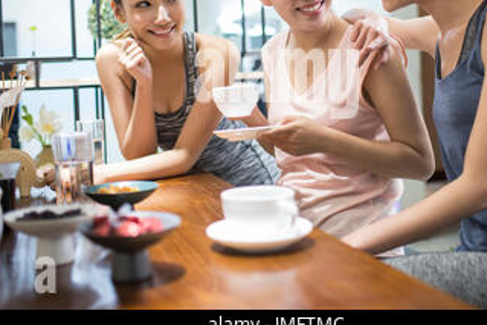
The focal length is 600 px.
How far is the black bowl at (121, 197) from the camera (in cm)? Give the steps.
Endpoints: (84, 192), (158, 186)
True size ≈ 15.1 cm
Size in pixels = √((158 - 84)² + (192 - 186)²) = 74 px
Distance = focal length × true size / size in pixels = 600 × 15.1 / 74 = 122.4 cm
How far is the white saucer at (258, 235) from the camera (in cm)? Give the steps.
Endpoints: (205, 232), (312, 230)
True size ≈ 16.7 cm
Size in pixels = √((312 - 205)² + (232 - 230)²) = 107 px
Distance = focal length × true size / size in pixels = 600 × 16.7 / 107 = 93.6 cm
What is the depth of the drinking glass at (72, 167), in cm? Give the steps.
Endpoints: (71, 132), (74, 202)
True size ≈ 16.2 cm
Size in pixels = √((74 - 71)² + (202 - 132)²) = 70 px
Distance = focal length × true size / size in pixels = 600 × 16.2 / 70 = 138.9 cm
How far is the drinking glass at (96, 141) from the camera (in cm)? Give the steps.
Endpoints: (93, 119), (94, 164)
True size ≈ 13.8 cm
Size in pixels = √((94 - 93)² + (164 - 119)²) = 45 px
Distance = focal length × true size / size in pixels = 600 × 13.8 / 45 = 184.0 cm
